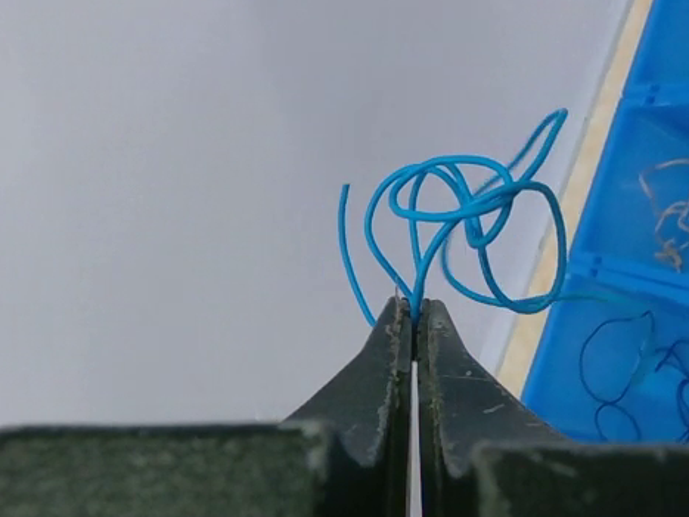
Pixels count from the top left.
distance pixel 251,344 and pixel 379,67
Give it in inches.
12.7 in.

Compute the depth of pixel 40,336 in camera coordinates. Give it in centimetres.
62.4 cm.

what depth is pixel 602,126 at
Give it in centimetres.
71.0 cm.

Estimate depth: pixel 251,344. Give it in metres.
0.689 m.

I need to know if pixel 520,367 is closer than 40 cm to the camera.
No.

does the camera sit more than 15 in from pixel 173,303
Yes.

